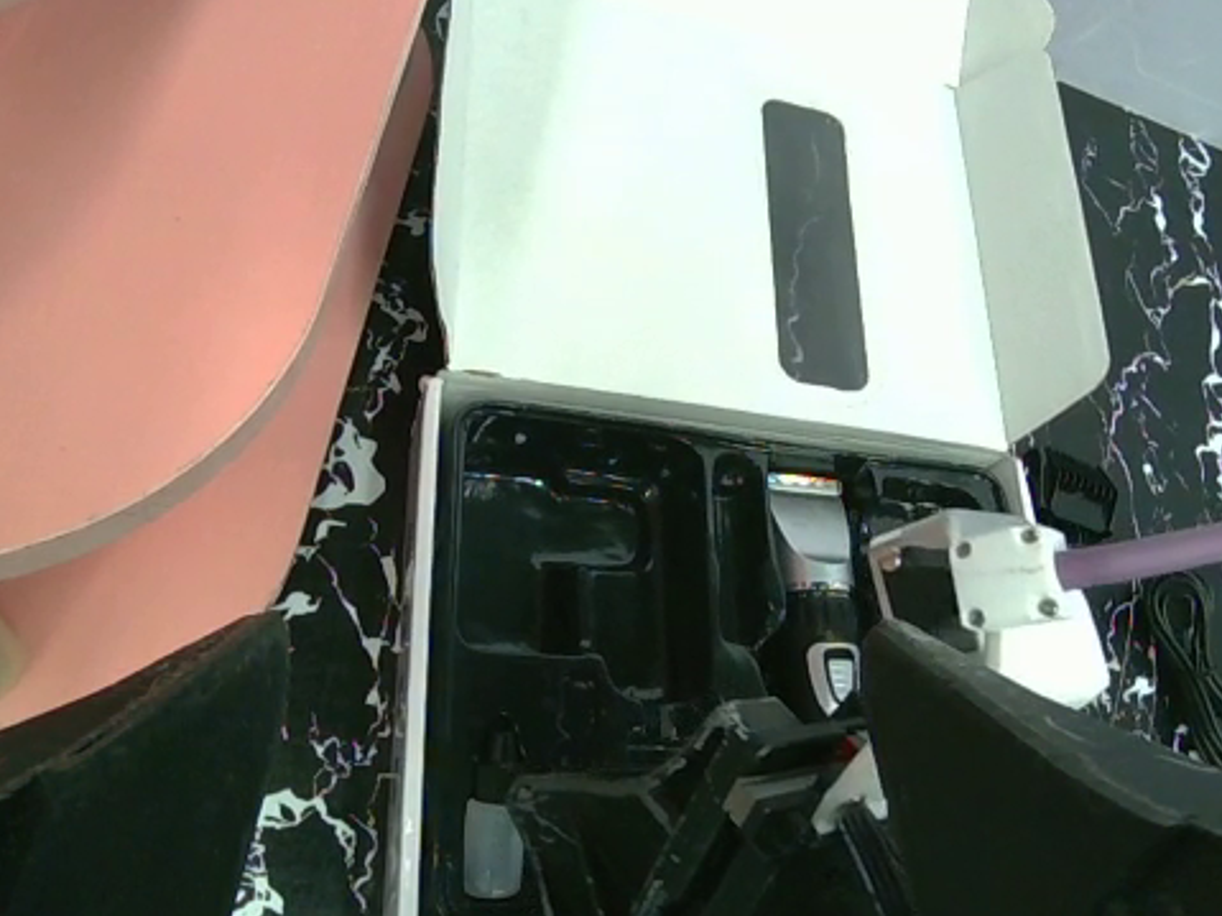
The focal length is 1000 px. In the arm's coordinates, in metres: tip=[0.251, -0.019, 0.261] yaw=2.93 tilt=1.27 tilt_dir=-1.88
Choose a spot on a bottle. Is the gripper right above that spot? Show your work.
Bottle: pixel (493, 848)
Where the gripper would land: (398, 790)
Offset right in the picture ~ 0.034 m
Offset up in the picture ~ -0.016 m
Picture right, in the arm's axes = (cos(yaw), sin(yaw)) = (cos(2.93), sin(2.93)) = (-0.978, 0.210)
Picture up, in the arm's axes = (-sin(yaw), cos(yaw)) = (-0.210, -0.978)
Move = offset right * picture right + offset up * picture up = 0.034 * (-0.978, 0.210) + (-0.016) * (-0.210, -0.978) = (-0.030, 0.023) m
Target = tip + move = (0.251, -0.019) + (-0.030, 0.023) = (0.221, 0.004) m
Length of the move = sqrt((-0.030)**2 + 0.023**2) = 0.038 m
Lined up (within 0.02 m)? 0.038 >= 0.02, so no
